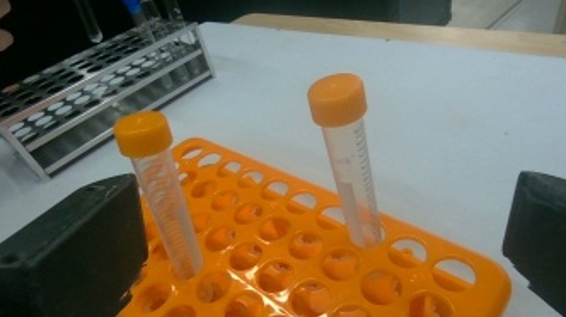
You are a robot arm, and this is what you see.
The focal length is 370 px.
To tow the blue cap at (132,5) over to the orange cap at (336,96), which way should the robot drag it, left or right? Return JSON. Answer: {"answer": "right"}
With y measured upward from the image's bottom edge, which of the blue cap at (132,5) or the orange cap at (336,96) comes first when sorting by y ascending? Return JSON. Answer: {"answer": "the orange cap"}
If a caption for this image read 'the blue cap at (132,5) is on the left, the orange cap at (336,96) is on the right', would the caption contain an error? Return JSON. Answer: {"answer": "no"}
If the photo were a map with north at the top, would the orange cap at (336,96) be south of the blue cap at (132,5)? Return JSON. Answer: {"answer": "yes"}
